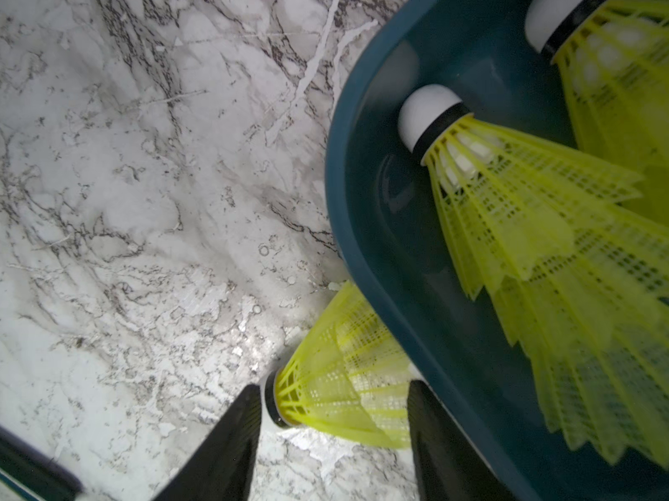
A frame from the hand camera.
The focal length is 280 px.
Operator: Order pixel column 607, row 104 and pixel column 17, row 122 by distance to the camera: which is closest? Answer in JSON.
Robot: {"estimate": "pixel column 607, row 104"}
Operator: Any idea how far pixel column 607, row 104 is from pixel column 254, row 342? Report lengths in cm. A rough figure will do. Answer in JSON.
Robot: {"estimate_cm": 18}
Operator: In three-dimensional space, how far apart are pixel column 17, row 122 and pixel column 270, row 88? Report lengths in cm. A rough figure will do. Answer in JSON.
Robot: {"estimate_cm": 15}
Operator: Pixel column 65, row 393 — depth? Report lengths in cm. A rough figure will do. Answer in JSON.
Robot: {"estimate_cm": 17}
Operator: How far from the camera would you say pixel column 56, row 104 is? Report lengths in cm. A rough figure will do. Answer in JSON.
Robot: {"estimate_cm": 15}
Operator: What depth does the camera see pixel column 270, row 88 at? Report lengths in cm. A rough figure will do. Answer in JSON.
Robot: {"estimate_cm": 14}
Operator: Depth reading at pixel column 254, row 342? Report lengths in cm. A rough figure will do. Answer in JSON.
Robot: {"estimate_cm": 16}
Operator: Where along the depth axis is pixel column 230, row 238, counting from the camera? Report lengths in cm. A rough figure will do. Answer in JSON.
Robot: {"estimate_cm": 15}
